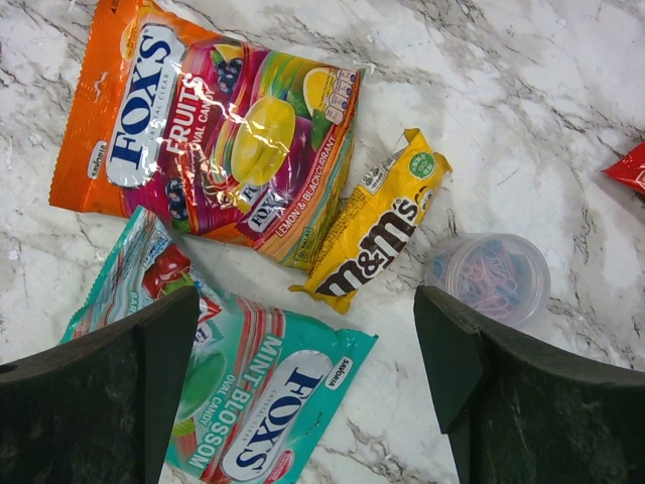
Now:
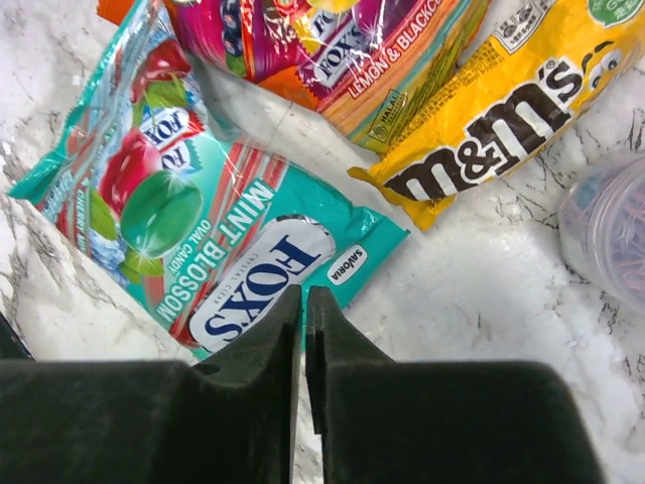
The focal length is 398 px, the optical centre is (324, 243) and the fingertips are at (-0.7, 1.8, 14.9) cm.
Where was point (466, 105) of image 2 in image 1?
[355, 230]
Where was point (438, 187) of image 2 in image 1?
[350, 284]
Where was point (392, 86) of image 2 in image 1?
[305, 224]
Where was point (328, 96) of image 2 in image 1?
[260, 238]
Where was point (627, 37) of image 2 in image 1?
[432, 182]
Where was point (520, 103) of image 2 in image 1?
[386, 224]
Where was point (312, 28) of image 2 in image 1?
[243, 196]
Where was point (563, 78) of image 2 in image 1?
[407, 208]
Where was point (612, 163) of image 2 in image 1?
[447, 246]
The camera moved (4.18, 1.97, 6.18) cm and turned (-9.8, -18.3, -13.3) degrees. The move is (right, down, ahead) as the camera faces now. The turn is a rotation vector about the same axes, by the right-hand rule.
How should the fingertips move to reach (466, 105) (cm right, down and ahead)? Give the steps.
Match in image 1: (355, 230)
Lens distortion: small
With the camera's turn undone = (355, 230) rotated by (9.8, 18.3, 13.3) degrees = (503, 181)
Shift in y = 181 - 105 = 76 px
Pixels from centre = 181 - 243 = -62 px
Depth = (focal length * move down - pixels from centre * move ahead) / shift = (398 * 1.97 - (-62) * 6.18) / 76 = (784.06 - (-383.16)) / 76 = 1167.22 / 76 = 15.4 cm
Right of the camera = (x - centre x) * depth / focal length = (466 - 324) * 15.4 / 398 = 5.5 cm
Down from the camera = (y - centre y) * depth / focal length = (105 - 243) * 15.4 / 398 = -5.3 cm
From the fingertips = (right, down, depth) - fingertips = (5.5, -5.3, 15.4) - (-0.7, 1.8, 14.9) = (6.2, -7.1, 0.5) cm
Between the fingers? no
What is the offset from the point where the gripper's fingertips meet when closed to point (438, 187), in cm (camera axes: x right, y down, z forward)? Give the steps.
Match in image 1: (350, 284)
Lens distortion: small
With the camera's turn undone = (350, 284) rotated by (9.8, 18.3, 13.3) degrees = (481, 237)
Shift in y = 237 - 187 = 50 px
Pixels from centre = 237 - 243 = -6 px
Depth = (focal length * move down - pixels from centre * move ahead) / shift = (398 * 1.97 - (-6) * 6.18) / 50 = (784.06 - (-37.08)) / 50 = 821.14 / 50 = 16.4 cm
Right of the camera = (x - centre x) * depth / focal length = (438 - 324) * 16.4 / 398 = 4.7 cm
Down from the camera = (y - centre y) * depth / focal length = (187 - 243) * 16.4 / 398 = -2.3 cm
From the fingertips = (right, down, depth) - fingertips = (4.7, -2.3, 16.4) - (-0.7, 1.8, 14.9) = (5.4, -4.1, 1.5) cm
Between the fingers? no
